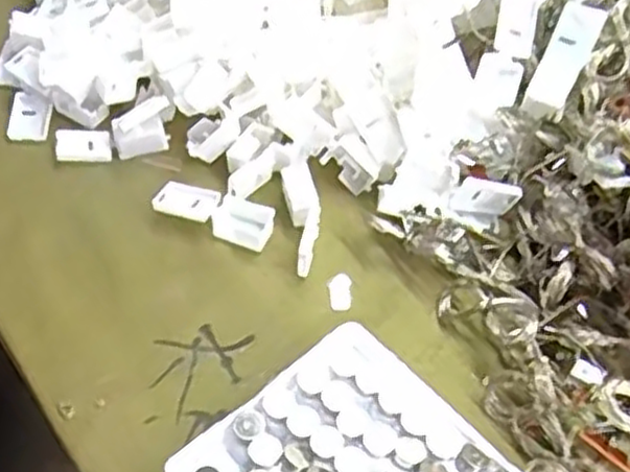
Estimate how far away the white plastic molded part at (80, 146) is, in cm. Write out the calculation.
Edges: (54, 145), (111, 147)
Actual size: about 2.8 cm
Size in pixels = sqrt((111 - 54)^2 + (147 - 145)^2) = 57 px
Focal length: about 790 px
Depth = focal length * actual size / size in pixels = 790 * 2.8 / 57 = 38.8 cm
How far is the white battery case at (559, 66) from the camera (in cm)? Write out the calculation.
Edges: (589, 5), (537, 118)
Actual size: about 5.7 cm
Size in pixels = sqrt((589 - 537)^2 + (118 - 5)^2) = 124 px
Depth = focal length * actual size / size in pixels = 790 * 5.7 / 124 = 36.3 cm
